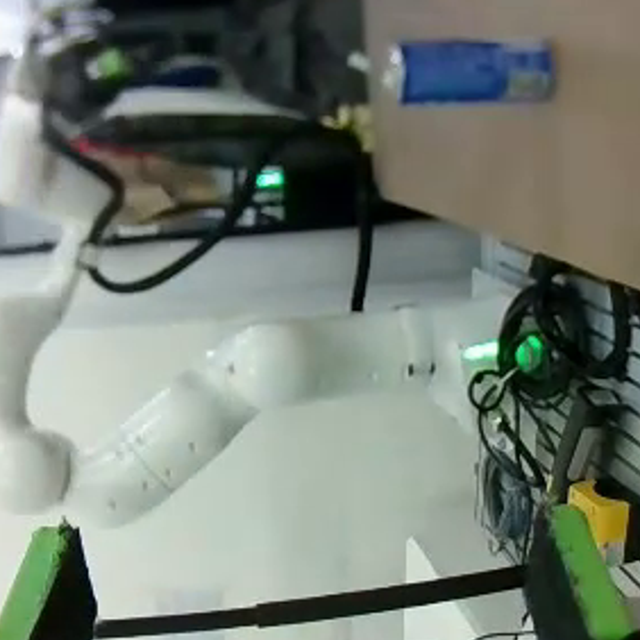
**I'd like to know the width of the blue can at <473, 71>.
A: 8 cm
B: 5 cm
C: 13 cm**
B

